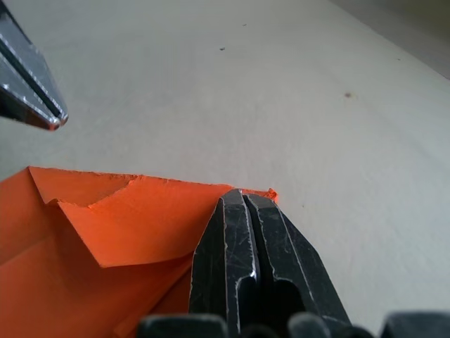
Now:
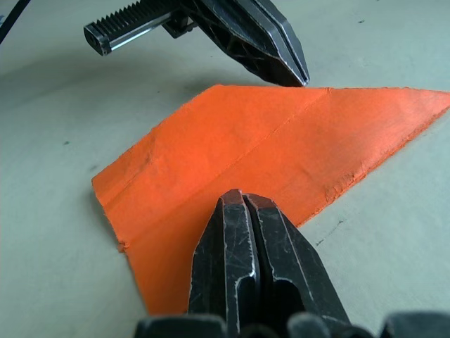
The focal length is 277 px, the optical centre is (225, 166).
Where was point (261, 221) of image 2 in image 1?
on the gripper
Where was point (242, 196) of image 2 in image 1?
on the gripper
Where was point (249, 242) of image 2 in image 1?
on the gripper
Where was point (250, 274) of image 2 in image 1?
on the gripper
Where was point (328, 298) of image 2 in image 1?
on the gripper
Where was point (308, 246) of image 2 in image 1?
on the gripper
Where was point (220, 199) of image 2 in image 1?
on the gripper
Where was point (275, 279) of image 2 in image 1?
on the gripper
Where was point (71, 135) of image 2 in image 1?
out of view
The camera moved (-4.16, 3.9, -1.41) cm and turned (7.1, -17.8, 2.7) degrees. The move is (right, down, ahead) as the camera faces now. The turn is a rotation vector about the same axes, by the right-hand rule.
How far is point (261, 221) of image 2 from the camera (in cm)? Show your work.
In image 1: it moves with the camera, so can't triangulate
Depth ≈ 7.4 cm
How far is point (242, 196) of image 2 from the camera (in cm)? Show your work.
In image 1: it moves with the camera, so can't triangulate
Depth ≈ 9.2 cm
